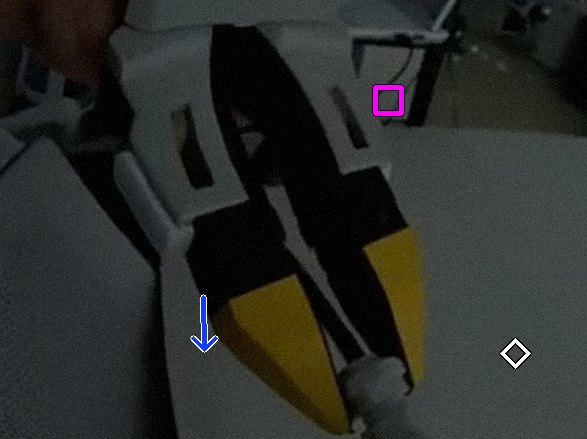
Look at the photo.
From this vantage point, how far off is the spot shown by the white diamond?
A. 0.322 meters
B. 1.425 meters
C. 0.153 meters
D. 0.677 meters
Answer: A.
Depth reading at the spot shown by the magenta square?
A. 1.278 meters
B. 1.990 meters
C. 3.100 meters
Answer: B.
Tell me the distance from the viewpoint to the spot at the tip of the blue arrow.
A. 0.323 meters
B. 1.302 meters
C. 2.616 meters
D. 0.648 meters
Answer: A.
